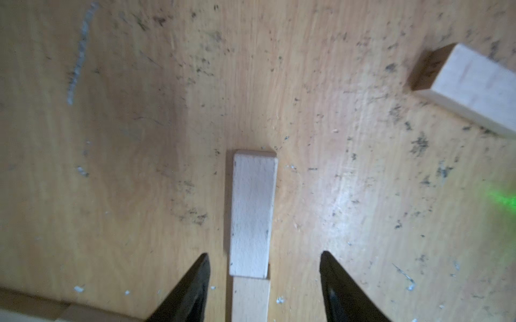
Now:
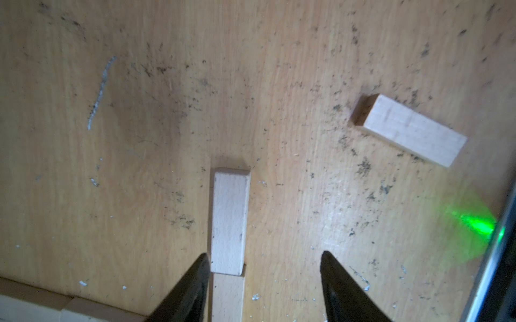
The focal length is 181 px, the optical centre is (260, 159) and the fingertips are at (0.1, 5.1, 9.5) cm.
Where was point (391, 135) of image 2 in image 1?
[467, 101]
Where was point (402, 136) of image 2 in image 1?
[480, 102]
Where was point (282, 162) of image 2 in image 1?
[317, 141]
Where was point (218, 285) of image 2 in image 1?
[239, 290]
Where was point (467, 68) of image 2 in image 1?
out of view
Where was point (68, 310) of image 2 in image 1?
[64, 319]
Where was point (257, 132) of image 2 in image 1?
[286, 103]
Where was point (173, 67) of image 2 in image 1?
[175, 17]
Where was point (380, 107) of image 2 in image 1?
[456, 61]
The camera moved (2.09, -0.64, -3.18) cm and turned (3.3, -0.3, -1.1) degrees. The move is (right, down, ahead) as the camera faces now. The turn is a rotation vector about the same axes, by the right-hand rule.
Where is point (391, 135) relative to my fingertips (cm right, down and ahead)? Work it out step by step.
In image 1: (467, 101)
Lens distortion: small
Without the rotation = (467, 101) rotated by (-3.3, 0.3, 1.1) degrees = (467, 116)
Parallax in x = 467 - 391 = 76 px
Pixels from centre = 467 - 260 = 207 px
Depth = (focal length * move right - pixels from centre * move ahead) / parallax = (181 * 2.09 - 207 * (-3.18)) / 76 = (378.29 - (-658.26)) / 76 = 1036.55 / 76 = 13.6 cm
Right of the camera = (x - centre x) * depth / focal length = (391 - 260) * 13.6 / 181 = 9.8 cm
Down from the camera = (y - centre y) * depth / focal length = (135 - 159) * 13.6 / 181 = -1.8 cm
Offset = (right, down, depth) - fingertips = (9.8, -1.8, 13.6) - (0.1, 5.1, 9.5) = (9.7, -6.9, 4.1) cm
If I closed now, would that point be between the fingertips? no
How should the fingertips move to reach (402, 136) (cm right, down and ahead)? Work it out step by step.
In image 1: (480, 102)
Lens distortion: small
Without the rotation = (480, 102) rotated by (-3.3, 0.3, 1.1) degrees = (480, 117)
Parallax in x = 480 - 402 = 78 px
Pixels from centre = 480 - 260 = 220 px
Depth = (focal length * move right - pixels from centre * move ahead) / parallax = (181 * 2.09 - 220 * (-3.18)) / 78 = (378.29 - (-699.6)) / 78 = 1077.89 / 78 = 13.8 cm
Right of the camera ≈ 10.8 cm
Down from the camera ≈ -1.6 cm
Offset = (right, down, depth) - fingertips = (10.8, -1.6, 13.8) - (0.1, 5.1, 9.5) = (10.7, -6.7, 4.3) cm
If I closed now, would that point be between the fingertips? no
